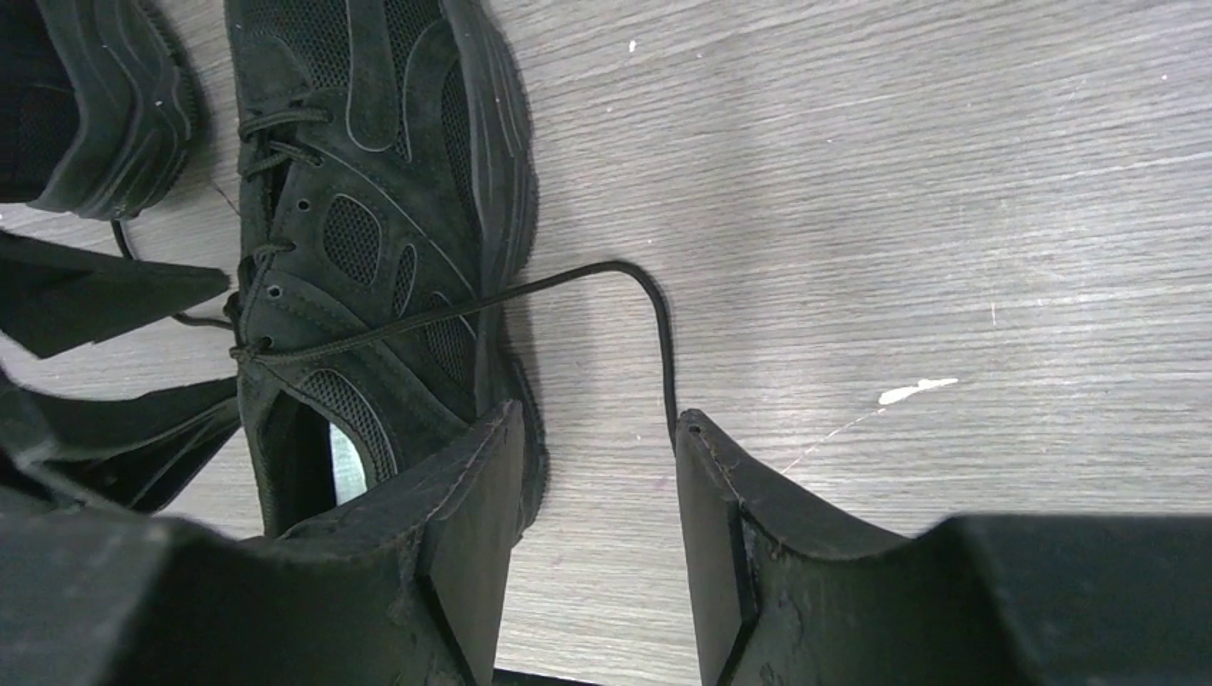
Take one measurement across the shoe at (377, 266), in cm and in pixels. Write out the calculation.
Real span ≈ 10.1 cm
Endpoints: (240, 268), (521, 264)
Span in pixels = sqrt((521 - 240)^2 + (268 - 264)^2) = 281 px
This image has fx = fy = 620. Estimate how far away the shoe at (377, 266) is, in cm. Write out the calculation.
Distance from the camera = focal length * real span / span in pixels = 620 * 10.1 / 281 = 22.3 cm
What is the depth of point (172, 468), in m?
0.247
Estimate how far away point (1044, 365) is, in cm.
20.9
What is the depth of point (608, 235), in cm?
25.3
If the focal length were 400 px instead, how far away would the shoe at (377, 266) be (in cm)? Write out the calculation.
Distance from the camera = focal length * real span / span in pixels = 400 * 10.1 / 281 = 14.4 cm
